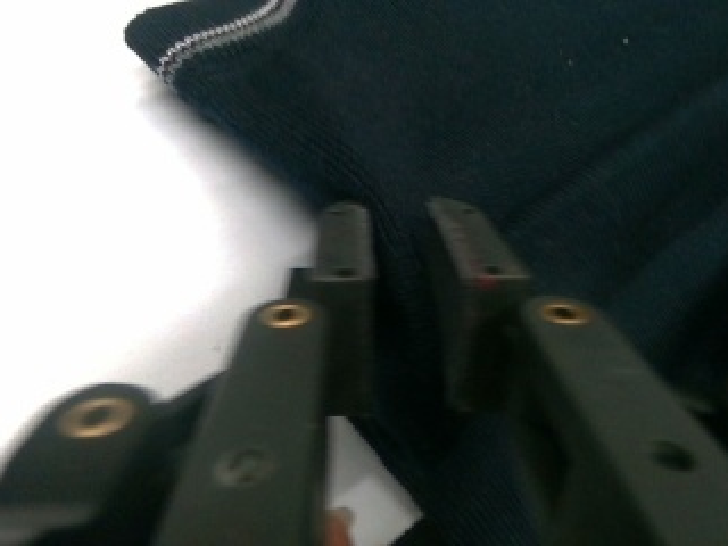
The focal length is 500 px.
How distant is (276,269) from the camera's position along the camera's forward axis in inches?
5.18

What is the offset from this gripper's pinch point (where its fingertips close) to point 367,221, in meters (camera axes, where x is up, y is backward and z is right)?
(0.006, 0.002, -0.006)

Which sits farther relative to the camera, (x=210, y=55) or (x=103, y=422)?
(x=210, y=55)

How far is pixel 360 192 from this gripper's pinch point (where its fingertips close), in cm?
2.2

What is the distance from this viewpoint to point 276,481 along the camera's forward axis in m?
0.050

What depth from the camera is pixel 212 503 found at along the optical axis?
4.8 cm

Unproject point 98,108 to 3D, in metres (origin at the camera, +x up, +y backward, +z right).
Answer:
(0.049, -0.146, -0.078)

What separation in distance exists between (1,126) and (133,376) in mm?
84

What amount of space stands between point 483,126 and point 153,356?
118 millimetres

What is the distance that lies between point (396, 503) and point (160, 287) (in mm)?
76

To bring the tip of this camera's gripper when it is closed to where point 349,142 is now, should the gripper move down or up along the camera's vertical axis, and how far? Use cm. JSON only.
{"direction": "up", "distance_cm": 2.9}

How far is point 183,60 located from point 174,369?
8.1 cm

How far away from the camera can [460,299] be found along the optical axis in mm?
89

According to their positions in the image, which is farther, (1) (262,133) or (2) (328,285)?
(1) (262,133)

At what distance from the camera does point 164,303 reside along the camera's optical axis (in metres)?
0.122

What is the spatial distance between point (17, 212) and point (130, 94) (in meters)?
0.048

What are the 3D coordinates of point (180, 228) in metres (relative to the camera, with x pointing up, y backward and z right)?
(0.012, -0.132, -0.049)

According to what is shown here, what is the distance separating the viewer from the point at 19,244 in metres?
0.123

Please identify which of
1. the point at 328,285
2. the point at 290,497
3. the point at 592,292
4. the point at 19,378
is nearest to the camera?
the point at 290,497

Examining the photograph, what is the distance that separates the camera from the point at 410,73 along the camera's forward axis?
0.158 meters

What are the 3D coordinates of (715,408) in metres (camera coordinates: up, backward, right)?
(-0.018, -0.065, 0.047)

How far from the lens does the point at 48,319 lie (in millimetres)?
116

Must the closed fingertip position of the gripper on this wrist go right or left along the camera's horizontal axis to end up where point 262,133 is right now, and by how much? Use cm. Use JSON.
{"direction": "left", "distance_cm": 3.3}

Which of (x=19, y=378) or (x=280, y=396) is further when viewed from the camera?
(x=19, y=378)

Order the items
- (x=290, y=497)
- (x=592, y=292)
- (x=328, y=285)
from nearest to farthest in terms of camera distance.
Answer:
(x=290, y=497) < (x=328, y=285) < (x=592, y=292)

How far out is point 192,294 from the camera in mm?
125

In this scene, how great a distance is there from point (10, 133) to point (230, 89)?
0.064 m
